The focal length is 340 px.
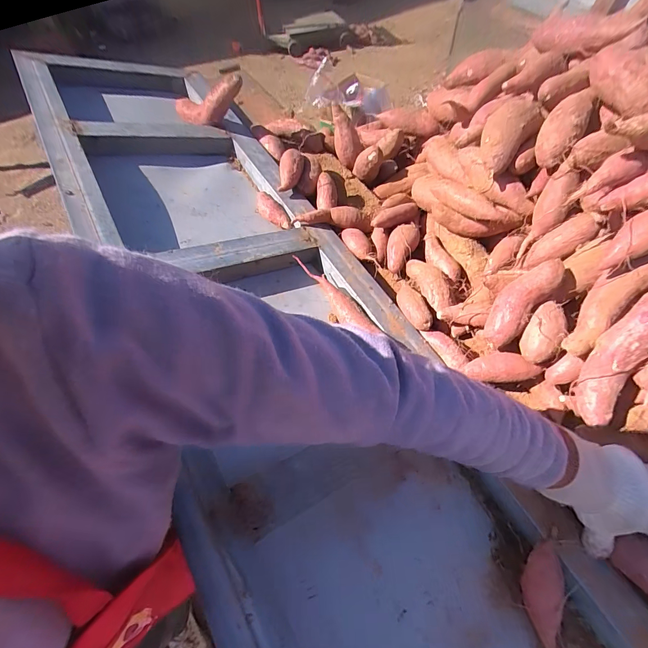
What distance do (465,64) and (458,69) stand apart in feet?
0.055

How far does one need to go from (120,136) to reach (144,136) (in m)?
0.044

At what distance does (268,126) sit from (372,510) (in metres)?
0.852

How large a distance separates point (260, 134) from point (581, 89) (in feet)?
1.908

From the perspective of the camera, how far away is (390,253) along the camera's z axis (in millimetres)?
607

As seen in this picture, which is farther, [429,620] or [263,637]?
[429,620]

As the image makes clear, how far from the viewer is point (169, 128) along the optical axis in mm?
696

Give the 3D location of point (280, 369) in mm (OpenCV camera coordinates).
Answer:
(-26, 27, 198)

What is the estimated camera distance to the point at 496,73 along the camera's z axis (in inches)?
25.33

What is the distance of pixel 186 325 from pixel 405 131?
757 millimetres

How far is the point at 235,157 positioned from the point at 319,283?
15.39 inches

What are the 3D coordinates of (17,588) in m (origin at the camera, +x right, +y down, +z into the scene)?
(-0.138, 0.119, 0.145)

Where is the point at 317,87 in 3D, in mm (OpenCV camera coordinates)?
(-44, -1446, 2146)

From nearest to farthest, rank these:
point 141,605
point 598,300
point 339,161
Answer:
1. point 141,605
2. point 598,300
3. point 339,161

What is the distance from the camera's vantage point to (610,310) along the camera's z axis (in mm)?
439

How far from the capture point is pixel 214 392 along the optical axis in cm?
17.7

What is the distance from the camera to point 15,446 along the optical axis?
0.134 meters

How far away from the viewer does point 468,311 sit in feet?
1.667

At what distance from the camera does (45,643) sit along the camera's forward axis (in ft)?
0.559

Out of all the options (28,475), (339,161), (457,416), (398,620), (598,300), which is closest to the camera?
(28,475)

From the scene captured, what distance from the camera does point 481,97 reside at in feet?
2.153

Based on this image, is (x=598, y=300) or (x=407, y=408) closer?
(x=407, y=408)

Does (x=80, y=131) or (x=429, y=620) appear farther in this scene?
(x=80, y=131)
